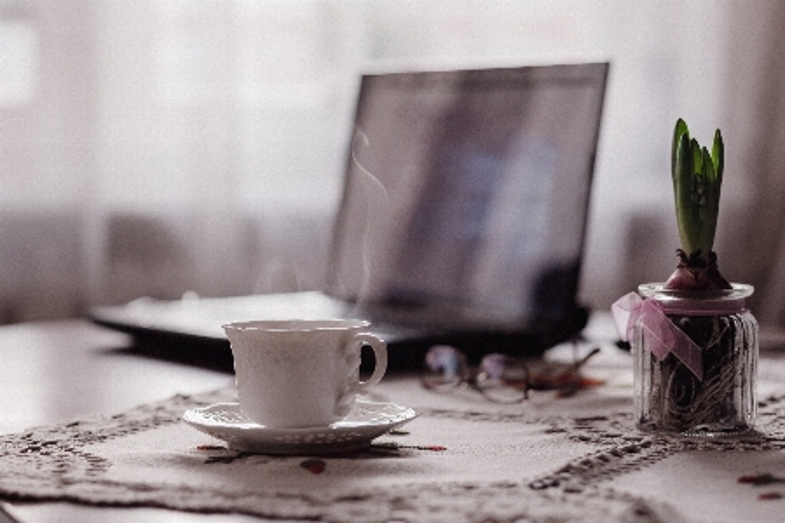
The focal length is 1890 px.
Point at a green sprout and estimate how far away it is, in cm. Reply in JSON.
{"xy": [696, 190], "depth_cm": 120.8}
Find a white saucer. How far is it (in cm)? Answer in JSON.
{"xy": [299, 438], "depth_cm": 113.0}
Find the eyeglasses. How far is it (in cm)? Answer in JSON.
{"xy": [503, 375], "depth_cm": 145.3}
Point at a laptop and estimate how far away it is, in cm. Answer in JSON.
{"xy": [438, 220], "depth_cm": 171.3}
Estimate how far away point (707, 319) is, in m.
1.201
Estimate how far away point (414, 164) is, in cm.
175.9
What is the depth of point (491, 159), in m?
1.668
